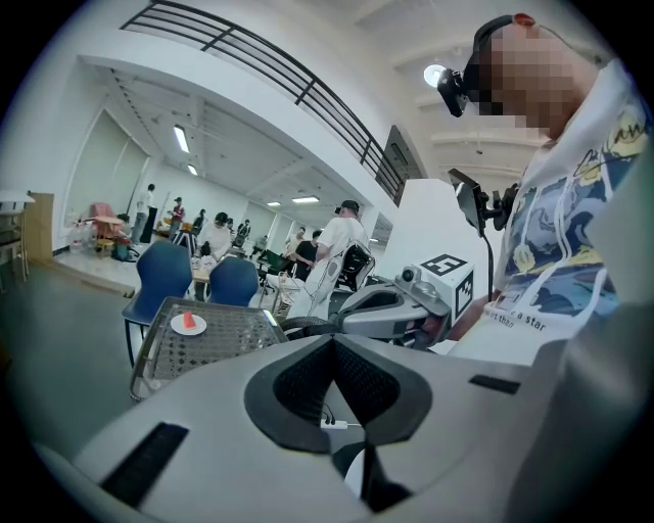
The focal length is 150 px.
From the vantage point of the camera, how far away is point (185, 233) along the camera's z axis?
57.73 inches

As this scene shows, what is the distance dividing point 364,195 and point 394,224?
1.30 m

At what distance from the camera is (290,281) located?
2.35 metres

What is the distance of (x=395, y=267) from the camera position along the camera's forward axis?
3.29 metres

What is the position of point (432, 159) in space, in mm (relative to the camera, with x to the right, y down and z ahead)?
(3543, -3386, 4168)

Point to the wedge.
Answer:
(189, 324)

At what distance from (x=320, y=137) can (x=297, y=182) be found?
1.80 meters

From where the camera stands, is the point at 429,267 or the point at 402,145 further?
the point at 402,145

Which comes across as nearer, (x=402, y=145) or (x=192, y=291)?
(x=192, y=291)

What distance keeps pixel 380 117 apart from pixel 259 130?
265.5 cm

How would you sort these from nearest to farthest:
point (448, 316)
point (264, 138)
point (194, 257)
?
point (448, 316) < point (194, 257) < point (264, 138)

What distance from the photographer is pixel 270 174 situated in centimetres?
345.6

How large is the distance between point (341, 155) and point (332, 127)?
1.859 feet

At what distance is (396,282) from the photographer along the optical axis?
23.1cm

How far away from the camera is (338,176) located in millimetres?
2260

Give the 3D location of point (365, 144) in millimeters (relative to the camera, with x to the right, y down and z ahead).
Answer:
(702, -2218, 2561)

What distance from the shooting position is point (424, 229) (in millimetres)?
3063

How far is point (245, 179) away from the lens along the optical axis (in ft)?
13.80
